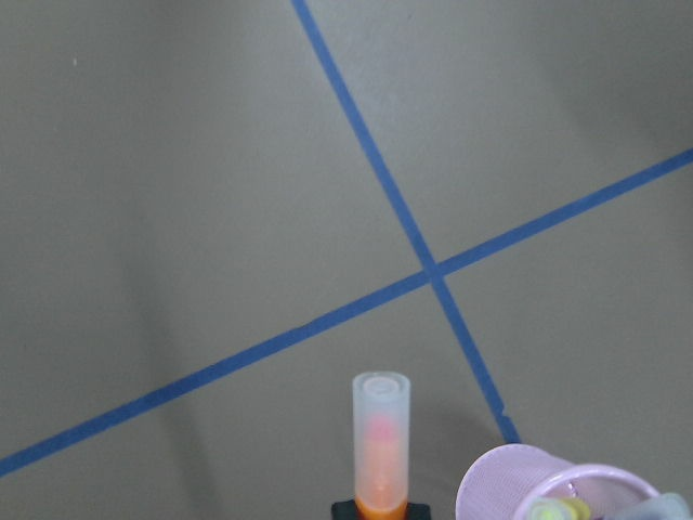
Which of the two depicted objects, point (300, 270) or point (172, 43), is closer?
point (300, 270)

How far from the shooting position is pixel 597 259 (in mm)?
362

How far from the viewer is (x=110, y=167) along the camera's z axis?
1.164 feet

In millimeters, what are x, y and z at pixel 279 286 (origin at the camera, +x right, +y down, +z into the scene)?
(-46, 17, 345)

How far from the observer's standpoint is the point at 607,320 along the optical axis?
35.4 centimetres

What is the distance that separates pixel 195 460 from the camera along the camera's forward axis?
321 millimetres

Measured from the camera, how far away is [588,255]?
362 millimetres

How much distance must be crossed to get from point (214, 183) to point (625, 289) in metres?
0.30

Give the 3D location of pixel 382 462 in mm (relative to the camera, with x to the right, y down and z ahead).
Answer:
(11, 61, 153)

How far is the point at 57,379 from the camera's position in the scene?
0.33 meters

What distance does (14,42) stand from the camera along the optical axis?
36.9cm

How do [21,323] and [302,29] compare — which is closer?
[21,323]

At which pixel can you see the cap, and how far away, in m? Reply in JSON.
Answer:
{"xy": [379, 434], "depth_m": 0.153}

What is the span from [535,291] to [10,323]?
0.36 m

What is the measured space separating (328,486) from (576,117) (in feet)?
1.05

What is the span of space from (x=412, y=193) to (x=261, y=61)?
15.1 cm

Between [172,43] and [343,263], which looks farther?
[172,43]

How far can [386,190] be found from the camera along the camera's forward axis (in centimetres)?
36.3
